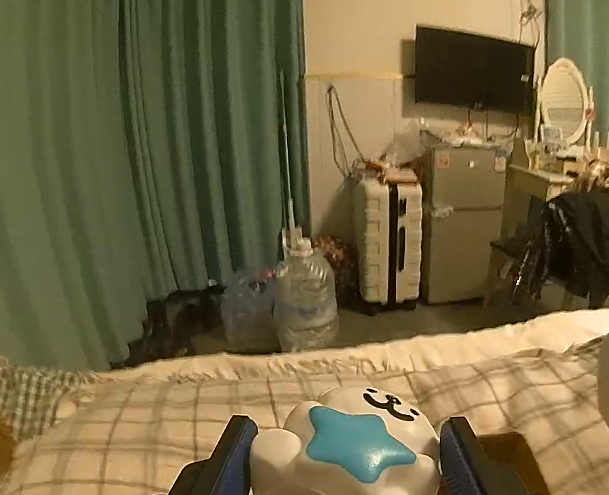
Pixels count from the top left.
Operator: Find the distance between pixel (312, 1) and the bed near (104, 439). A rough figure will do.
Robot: 219 cm.
